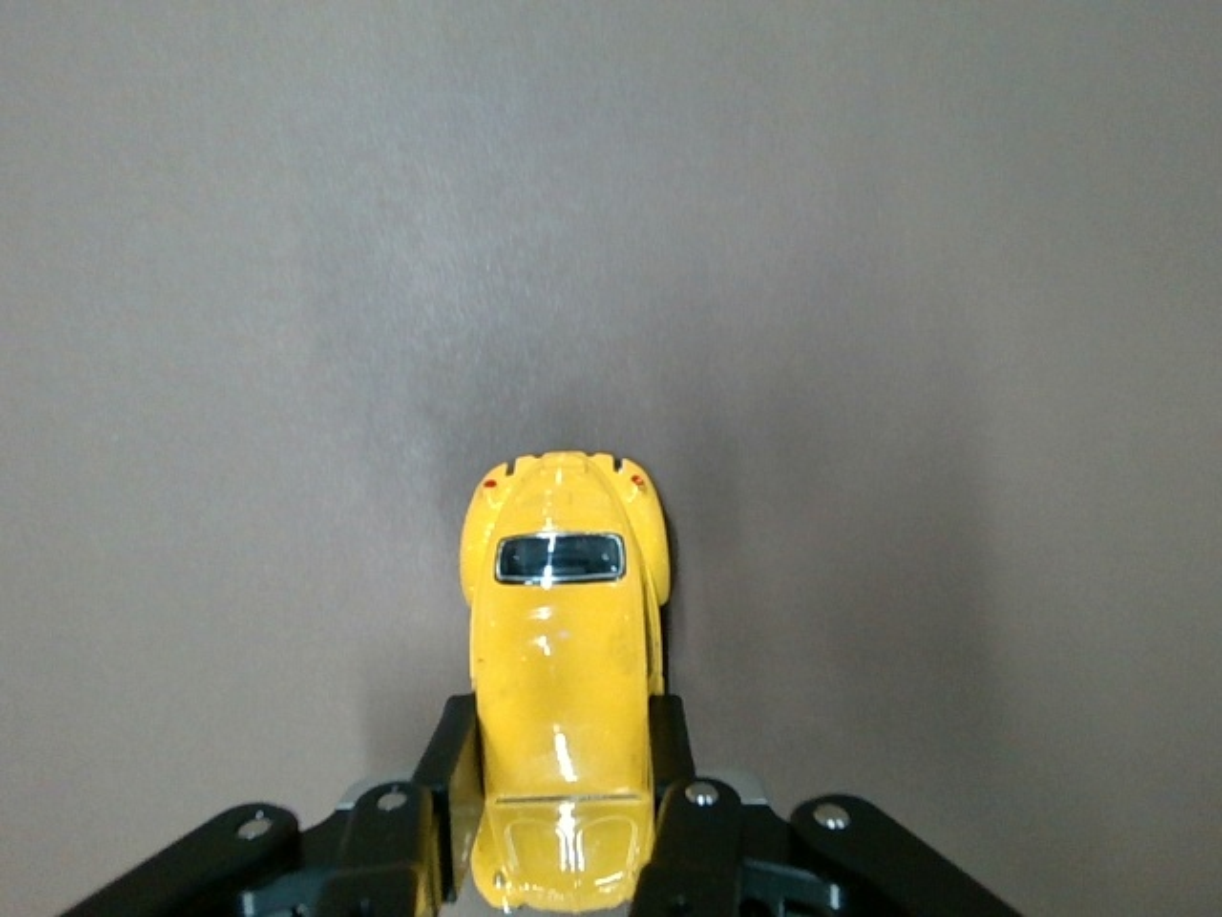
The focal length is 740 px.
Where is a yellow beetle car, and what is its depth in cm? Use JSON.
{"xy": [562, 562], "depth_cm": 14.6}
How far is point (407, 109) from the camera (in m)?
0.176
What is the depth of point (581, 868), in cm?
14.0
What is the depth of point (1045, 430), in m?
0.181
